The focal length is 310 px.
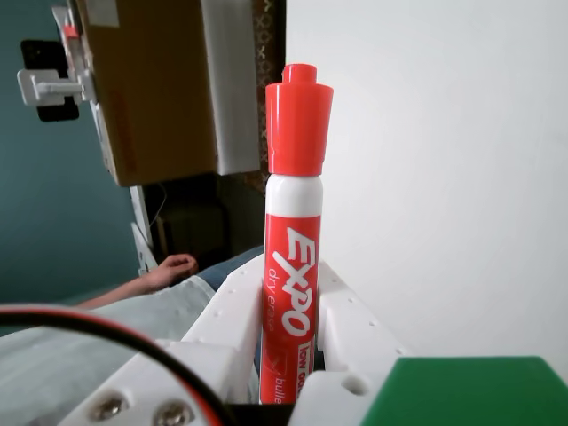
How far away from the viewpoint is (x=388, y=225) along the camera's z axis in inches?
13.23

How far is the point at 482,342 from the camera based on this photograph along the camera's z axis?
0.890ft

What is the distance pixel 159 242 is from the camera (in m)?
2.771

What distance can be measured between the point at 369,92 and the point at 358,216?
0.456 feet

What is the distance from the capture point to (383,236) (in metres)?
0.344

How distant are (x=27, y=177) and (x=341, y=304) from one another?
3242 millimetres

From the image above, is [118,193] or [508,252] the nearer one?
[508,252]

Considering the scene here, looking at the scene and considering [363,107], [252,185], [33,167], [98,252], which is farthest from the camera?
[98,252]

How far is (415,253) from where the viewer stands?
1.025 feet

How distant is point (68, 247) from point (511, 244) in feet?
11.289

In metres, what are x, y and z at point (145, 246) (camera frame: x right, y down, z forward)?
(-1.216, 0.259, 2.747)

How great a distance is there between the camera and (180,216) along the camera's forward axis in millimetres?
2672

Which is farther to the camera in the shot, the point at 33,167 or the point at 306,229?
the point at 33,167

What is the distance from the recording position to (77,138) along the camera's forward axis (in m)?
2.602

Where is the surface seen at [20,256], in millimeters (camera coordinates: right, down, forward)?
(-2325, 353, 2720)

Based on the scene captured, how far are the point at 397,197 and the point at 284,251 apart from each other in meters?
0.243

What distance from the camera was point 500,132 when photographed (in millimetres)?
225

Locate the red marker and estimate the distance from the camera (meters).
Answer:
(291, 240), 0.106 meters
